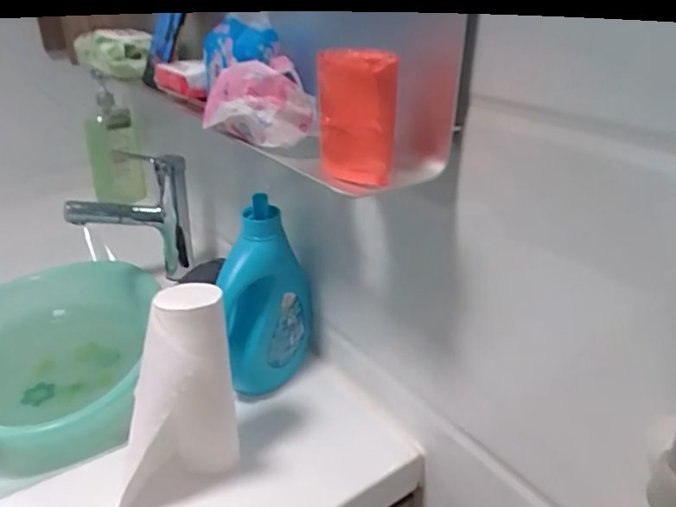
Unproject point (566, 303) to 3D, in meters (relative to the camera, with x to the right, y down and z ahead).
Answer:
(0.210, 0.046, 0.486)

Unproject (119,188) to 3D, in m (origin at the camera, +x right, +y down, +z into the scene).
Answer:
(-0.447, -0.134, 1.084)

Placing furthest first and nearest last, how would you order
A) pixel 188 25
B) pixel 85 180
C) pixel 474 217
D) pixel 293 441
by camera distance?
pixel 85 180
pixel 188 25
pixel 293 441
pixel 474 217

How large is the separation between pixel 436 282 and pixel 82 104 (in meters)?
0.830

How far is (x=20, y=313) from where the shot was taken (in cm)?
88.8

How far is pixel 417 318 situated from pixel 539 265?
0.144 m

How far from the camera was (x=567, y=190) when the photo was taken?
1.264ft

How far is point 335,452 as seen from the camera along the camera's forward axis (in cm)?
56.0

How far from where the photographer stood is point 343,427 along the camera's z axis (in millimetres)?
591

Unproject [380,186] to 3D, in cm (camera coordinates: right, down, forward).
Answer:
(3.1, -4.8, 38.1)

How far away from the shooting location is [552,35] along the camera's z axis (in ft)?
0.805

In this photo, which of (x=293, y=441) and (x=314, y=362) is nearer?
(x=293, y=441)

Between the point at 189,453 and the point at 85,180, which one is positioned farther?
the point at 85,180

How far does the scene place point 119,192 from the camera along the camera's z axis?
1.079 metres

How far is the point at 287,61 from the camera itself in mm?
443

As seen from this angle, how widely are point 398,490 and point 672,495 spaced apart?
0.312m

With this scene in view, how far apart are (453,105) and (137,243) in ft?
2.572

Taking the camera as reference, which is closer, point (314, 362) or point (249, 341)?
point (249, 341)

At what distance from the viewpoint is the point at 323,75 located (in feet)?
1.159

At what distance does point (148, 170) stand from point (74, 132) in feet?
0.496

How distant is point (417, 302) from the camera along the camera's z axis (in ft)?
1.774

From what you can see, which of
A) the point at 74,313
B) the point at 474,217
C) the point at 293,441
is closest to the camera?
the point at 474,217

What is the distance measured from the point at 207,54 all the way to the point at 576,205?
36.9 centimetres
